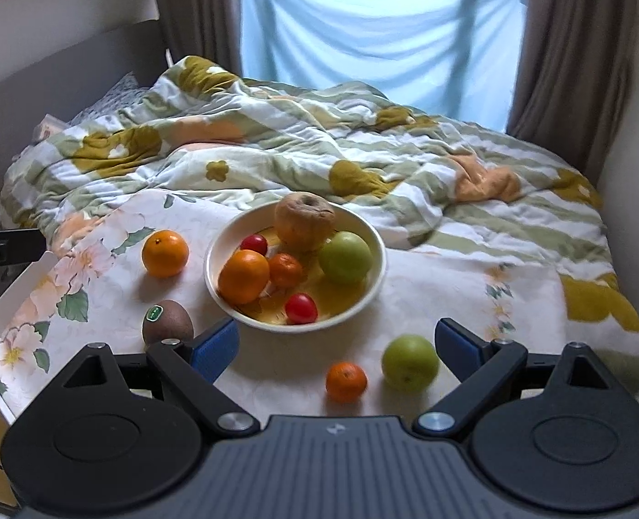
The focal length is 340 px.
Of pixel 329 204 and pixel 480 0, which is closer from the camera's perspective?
pixel 329 204

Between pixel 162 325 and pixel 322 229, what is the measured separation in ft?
0.643

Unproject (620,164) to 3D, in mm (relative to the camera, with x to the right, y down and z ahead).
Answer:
(1040, -314, 799)

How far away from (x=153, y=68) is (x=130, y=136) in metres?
0.726

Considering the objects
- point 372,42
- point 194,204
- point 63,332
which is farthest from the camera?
point 372,42

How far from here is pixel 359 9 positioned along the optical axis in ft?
3.905

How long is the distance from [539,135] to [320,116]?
0.884 meters

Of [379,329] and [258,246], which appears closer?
[379,329]

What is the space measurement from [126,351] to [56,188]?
851 mm

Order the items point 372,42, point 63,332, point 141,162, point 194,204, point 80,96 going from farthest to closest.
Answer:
point 372,42, point 80,96, point 141,162, point 194,204, point 63,332

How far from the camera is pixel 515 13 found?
0.939 metres

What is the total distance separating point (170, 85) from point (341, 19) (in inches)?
31.63

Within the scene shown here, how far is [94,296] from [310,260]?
28.1 centimetres

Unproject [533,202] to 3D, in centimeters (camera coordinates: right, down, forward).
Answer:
(57.6, -14.9, 78.3)

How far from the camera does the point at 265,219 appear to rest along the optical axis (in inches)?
17.07

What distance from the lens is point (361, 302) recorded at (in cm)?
32.4

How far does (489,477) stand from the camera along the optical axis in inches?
1.61

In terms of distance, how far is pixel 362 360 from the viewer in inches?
12.43

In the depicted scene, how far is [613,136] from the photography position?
33.37 inches

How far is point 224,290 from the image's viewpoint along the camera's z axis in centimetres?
32.6

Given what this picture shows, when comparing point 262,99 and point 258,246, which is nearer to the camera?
point 258,246

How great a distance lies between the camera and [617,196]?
0.818m

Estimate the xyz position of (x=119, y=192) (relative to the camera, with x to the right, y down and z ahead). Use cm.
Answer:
(-57.9, -18.6, 85.4)
